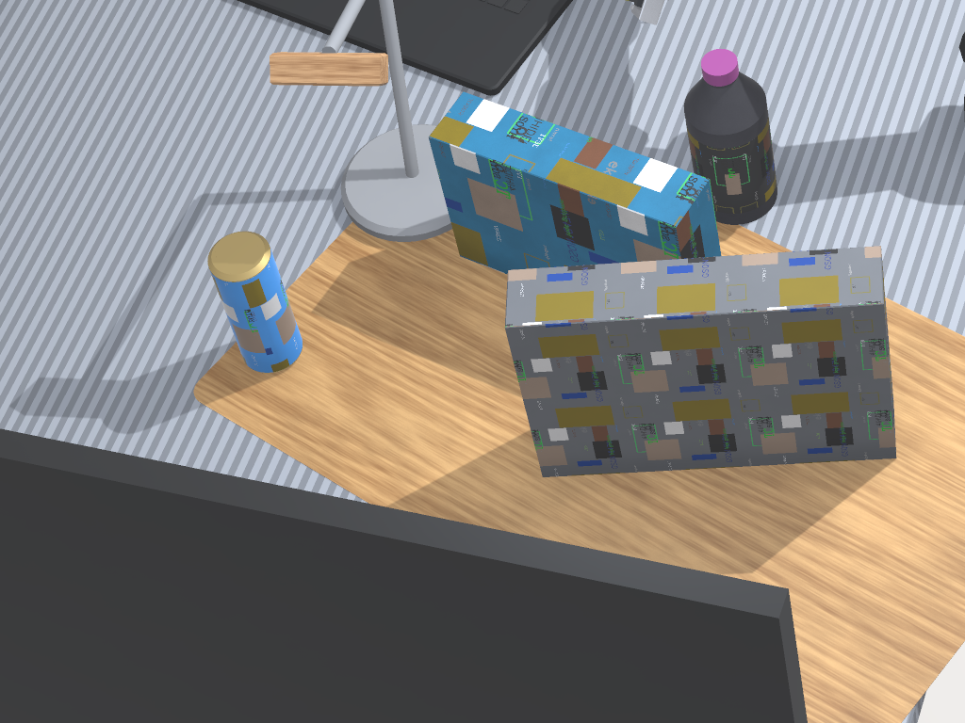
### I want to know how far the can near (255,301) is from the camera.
~2.37 metres

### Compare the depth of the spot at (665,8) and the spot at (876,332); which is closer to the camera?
the spot at (876,332)

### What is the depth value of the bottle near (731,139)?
~2.38 metres

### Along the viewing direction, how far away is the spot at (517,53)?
~2.61 metres

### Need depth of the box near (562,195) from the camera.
~2.33 metres

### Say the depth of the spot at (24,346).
~2.51 metres

